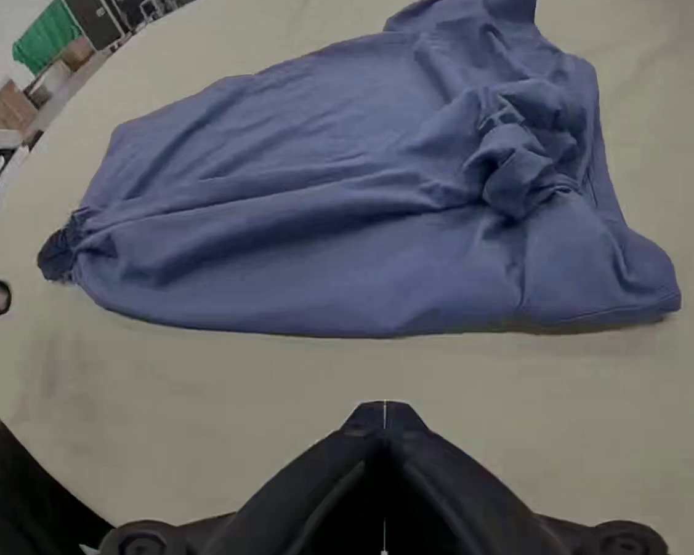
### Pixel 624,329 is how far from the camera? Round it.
6 inches

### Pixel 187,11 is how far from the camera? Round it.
38 inches

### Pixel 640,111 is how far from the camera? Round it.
9 inches

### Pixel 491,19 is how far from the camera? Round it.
11 inches

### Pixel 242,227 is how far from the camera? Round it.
11 inches

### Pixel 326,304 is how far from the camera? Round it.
9 inches

